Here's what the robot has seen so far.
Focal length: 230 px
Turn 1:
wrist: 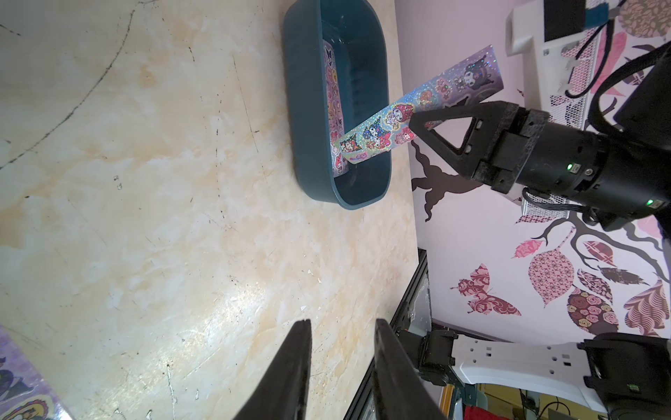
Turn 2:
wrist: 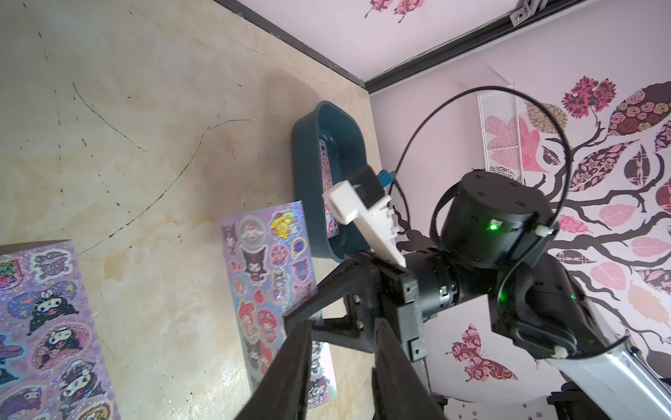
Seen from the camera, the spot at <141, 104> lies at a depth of 21.7 centimeters.
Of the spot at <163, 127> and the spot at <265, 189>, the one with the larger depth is the spot at <265, 189>.
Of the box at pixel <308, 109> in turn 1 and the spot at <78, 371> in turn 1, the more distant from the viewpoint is the box at pixel <308, 109> in turn 1.
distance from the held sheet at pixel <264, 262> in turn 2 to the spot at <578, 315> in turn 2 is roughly 25.3 centimeters
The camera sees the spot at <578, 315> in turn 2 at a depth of 18.6 centimeters.
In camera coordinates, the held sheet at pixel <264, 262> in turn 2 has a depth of 18.8 centimeters.
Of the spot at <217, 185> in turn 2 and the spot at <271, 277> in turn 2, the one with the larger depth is the spot at <217, 185> in turn 2.
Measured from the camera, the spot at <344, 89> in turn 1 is 36.9 centimeters away.
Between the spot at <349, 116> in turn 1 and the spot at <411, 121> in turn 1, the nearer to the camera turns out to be the spot at <411, 121> in turn 1.
